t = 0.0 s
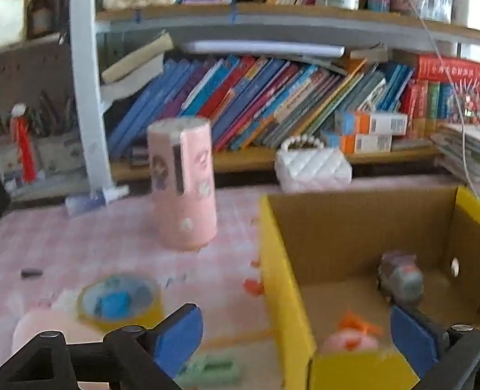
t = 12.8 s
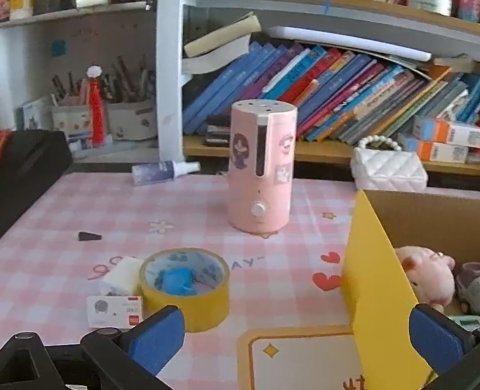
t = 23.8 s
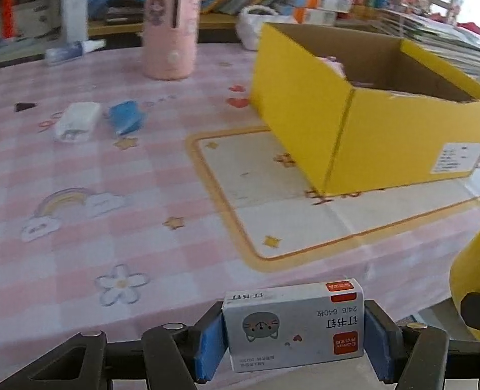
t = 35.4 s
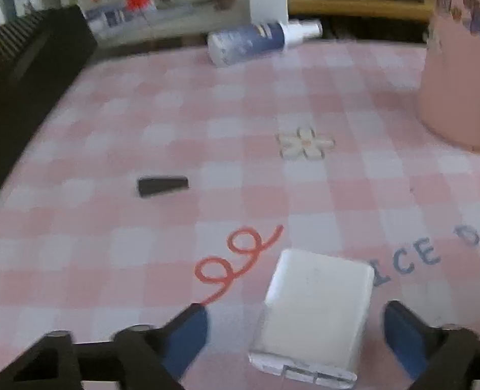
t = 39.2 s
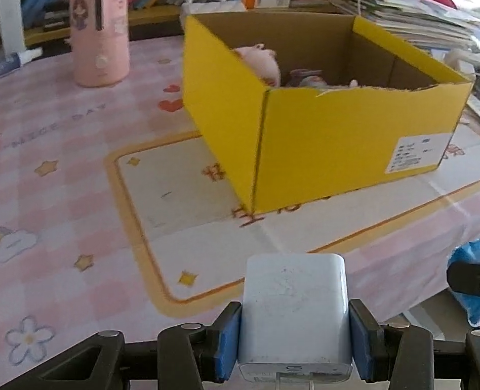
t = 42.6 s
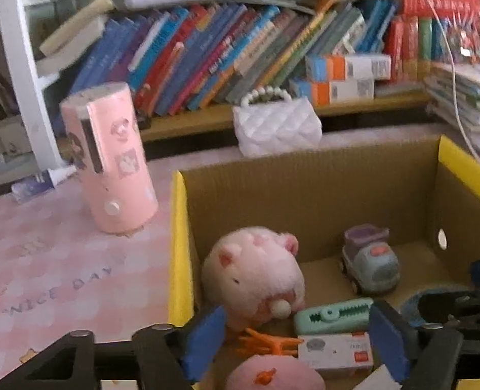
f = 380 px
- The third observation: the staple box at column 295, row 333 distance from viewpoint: 12.8 cm
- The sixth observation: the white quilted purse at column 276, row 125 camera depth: 54.9 cm
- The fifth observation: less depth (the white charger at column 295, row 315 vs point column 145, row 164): the white charger at column 295, row 315
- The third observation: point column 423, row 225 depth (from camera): 35.0 cm
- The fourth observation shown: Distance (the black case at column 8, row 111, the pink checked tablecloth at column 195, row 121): 17.5 cm
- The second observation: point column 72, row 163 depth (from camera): 72.0 cm
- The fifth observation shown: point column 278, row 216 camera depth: 32.6 cm
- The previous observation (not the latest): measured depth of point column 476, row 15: 117.3 cm
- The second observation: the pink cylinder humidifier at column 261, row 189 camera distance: 47.3 cm
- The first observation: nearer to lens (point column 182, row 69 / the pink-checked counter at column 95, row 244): the pink-checked counter at column 95, row 244
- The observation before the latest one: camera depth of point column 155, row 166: 37.2 cm
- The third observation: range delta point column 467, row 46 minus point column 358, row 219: 33.5 cm
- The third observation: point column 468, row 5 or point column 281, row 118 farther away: point column 468, row 5
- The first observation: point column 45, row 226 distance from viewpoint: 59.1 cm
